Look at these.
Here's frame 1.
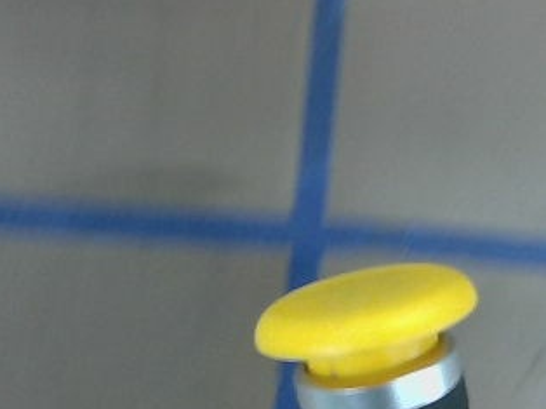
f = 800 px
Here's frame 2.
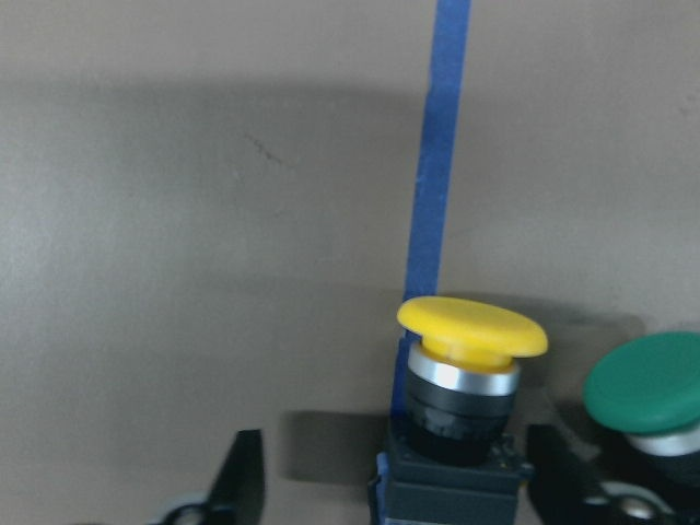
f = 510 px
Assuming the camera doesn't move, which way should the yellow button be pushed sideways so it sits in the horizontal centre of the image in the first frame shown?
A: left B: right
A: left
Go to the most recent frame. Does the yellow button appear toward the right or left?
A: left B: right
B: right
